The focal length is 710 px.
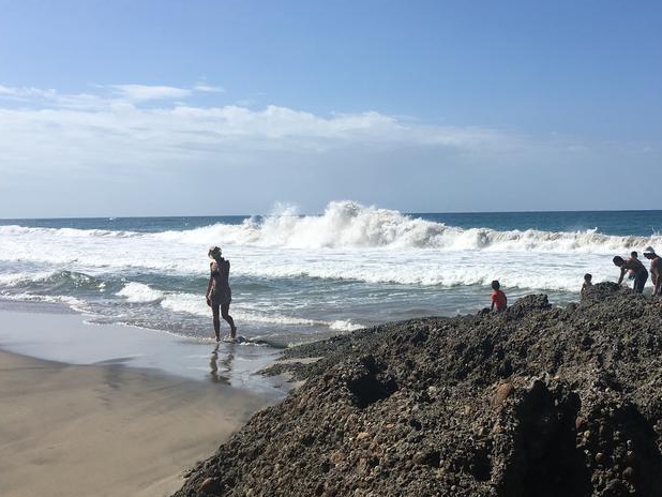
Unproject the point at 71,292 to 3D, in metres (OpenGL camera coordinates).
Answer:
(-6.81, -1.17, -19.65)

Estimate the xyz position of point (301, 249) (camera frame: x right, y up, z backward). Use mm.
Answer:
(-1455, -27, -36930)

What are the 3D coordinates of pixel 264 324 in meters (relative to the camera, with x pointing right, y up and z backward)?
(-1.22, -1.41, -13.48)

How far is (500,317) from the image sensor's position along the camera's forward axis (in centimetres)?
670

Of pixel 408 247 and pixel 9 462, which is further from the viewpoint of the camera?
pixel 408 247

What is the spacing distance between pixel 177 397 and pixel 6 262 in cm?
2563

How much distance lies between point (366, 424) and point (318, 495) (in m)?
0.41

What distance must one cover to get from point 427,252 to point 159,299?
1697 cm

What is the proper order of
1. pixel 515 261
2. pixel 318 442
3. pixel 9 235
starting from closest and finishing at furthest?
pixel 318 442 < pixel 515 261 < pixel 9 235

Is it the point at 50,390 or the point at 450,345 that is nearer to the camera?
the point at 450,345

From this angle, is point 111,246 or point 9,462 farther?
point 111,246

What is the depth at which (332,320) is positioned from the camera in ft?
44.5

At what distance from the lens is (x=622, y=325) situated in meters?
5.12

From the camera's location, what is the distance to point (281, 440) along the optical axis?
3.93 metres

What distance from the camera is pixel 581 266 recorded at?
23.3 meters

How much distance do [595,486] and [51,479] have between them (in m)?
4.06

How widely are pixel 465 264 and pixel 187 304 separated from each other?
457 inches

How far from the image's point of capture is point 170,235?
5705 centimetres

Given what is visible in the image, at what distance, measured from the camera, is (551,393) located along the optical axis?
3.27m

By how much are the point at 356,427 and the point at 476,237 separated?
1280 inches

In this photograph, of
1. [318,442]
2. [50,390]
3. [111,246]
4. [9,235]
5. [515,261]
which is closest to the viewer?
[318,442]

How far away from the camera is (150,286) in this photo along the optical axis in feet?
65.0

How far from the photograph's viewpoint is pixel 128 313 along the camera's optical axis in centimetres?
1529
